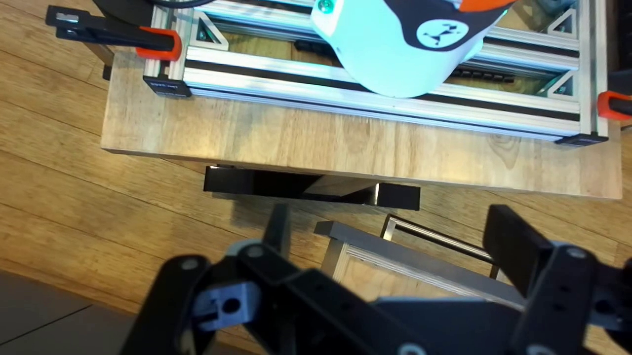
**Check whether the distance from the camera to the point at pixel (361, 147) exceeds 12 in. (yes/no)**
yes

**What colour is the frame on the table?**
Silver with black strips

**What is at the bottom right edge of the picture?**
It is part of the black gripper holding or carrying the camera.

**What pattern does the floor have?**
Wood grain planks

